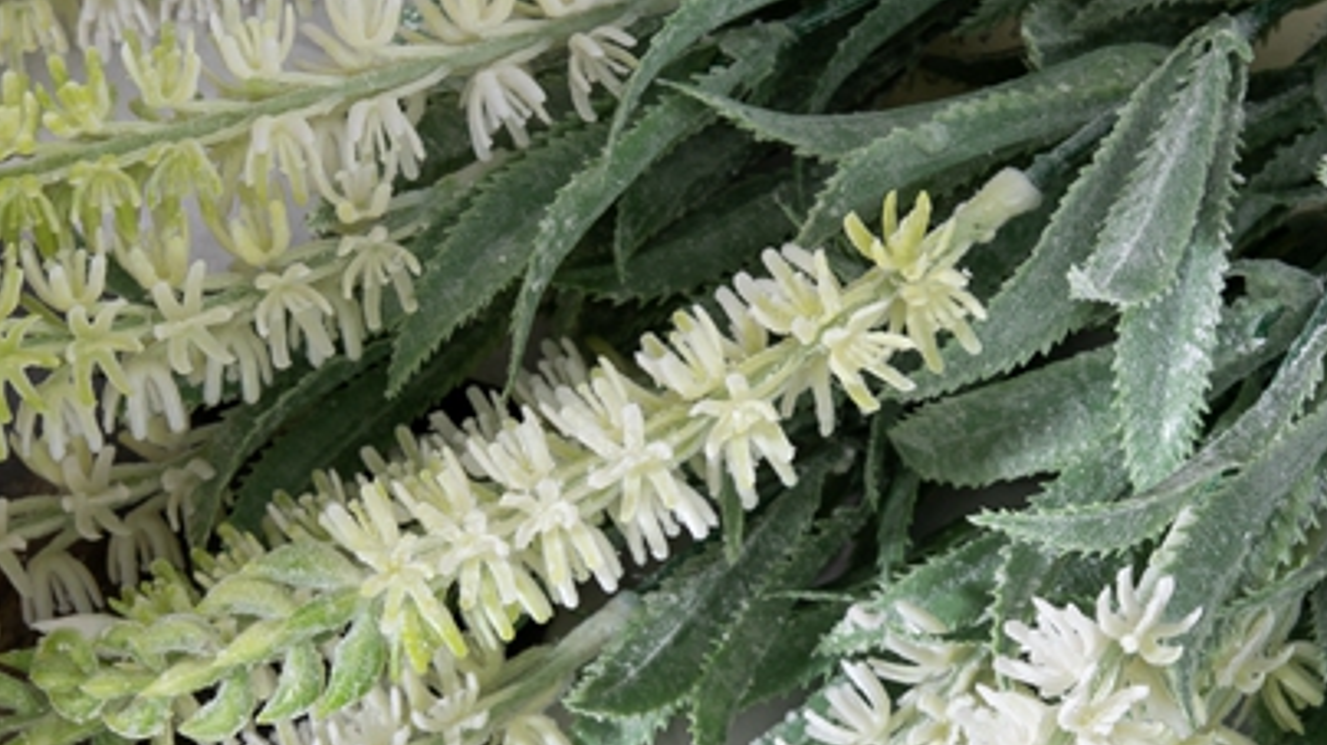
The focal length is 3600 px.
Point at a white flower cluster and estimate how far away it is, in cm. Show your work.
Position in the image: (540, 477)
Edges: (77, 713), (1033, 201)
Size in pixels = √((1033 − 77)² + (713 − 201)²) = 1084 px
True size ≈ 10.1 cm
Distance from the camera = focal length × true size ÷ size in pixels = 3600 × 10.1 ÷ 1084 = 33.5 cm
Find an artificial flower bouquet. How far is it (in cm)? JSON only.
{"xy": [826, 487], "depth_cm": 38.8}
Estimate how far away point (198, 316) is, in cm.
34.2
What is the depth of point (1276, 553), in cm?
35.2
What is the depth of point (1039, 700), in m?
0.35
